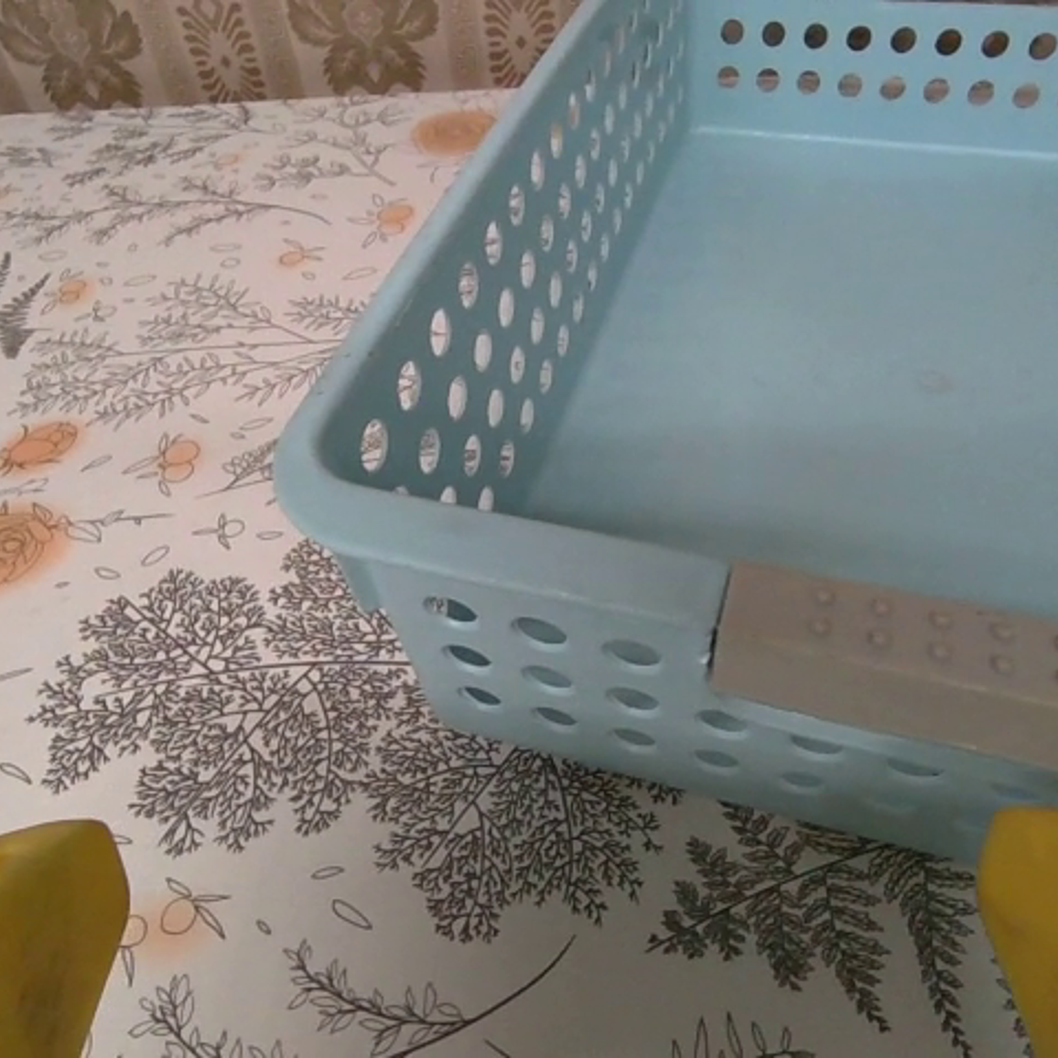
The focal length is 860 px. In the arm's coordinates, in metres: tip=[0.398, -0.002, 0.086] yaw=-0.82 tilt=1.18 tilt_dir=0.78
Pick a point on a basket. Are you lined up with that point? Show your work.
Basket: at (558, 596)
Spot straight below the gripper: (581, 1017)
Gap right in the picture ≈ 0.001 m
Gap up in the picture ≈ 0.028 m
Picture right, in the arm's axes = (cos(yaw), sin(yaw)) = (cos(-0.82), sin(-0.82)) = (0.682, -0.731)
Picture up, in the arm's axes = (-sin(yaw), cos(yaw)) = (0.731, 0.682)
Move = gap right × picture right + gap up × picture up = 0.001 × (0.682, -0.731) + 0.028 × (0.731, 0.682) = (0.021, 0.018) m
Target = tip + move = (0.398, -0.002) + (0.021, 0.018) = (0.419, 0.016) m
Distance to move = √(0.021² + 0.018²) = 0.028 m
Lined up (within 0.02 m)? 0.028 ≥ 0.02, so no
